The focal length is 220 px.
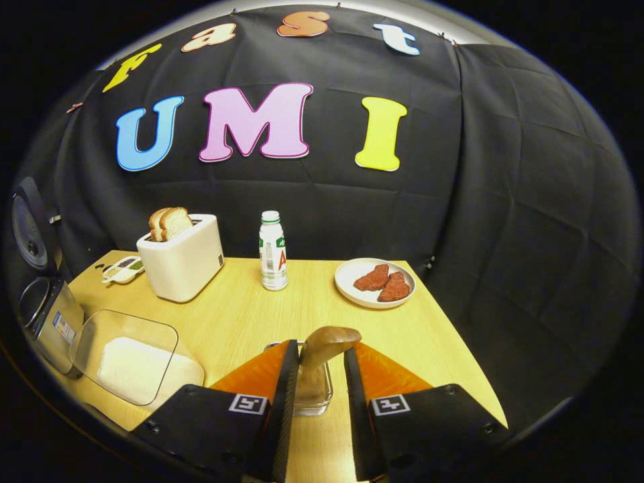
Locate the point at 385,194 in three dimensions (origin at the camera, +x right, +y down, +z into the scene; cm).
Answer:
(23.0, -19.3, 74.1)

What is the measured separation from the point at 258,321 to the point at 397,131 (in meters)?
0.79

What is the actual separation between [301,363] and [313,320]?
30.0cm

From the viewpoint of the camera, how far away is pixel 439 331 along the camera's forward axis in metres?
0.36

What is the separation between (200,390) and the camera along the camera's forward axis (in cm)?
5.9

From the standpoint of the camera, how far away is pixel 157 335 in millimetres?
290

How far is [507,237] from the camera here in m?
0.58

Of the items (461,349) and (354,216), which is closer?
(461,349)

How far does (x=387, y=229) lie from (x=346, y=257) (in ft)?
0.66

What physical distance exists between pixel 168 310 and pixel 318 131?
71.4cm

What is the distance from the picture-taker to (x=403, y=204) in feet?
2.53

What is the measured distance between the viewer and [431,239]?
34.23 inches

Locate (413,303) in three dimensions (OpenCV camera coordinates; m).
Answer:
(0.219, 0.168, 0.462)

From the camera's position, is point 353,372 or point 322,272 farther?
point 322,272

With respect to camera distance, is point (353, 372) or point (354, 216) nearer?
point (353, 372)

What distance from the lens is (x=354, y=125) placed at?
0.62 m

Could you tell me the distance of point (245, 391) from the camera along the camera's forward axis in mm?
71

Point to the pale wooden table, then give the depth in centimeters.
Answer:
[242, 315], 40.5 centimeters
